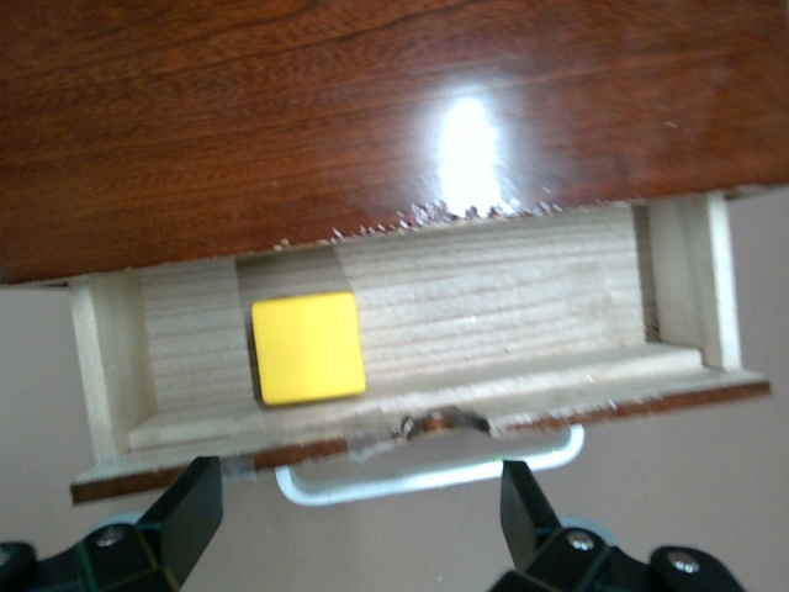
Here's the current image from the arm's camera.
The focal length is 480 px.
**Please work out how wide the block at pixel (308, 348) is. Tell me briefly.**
Approximately 0.049 metres.

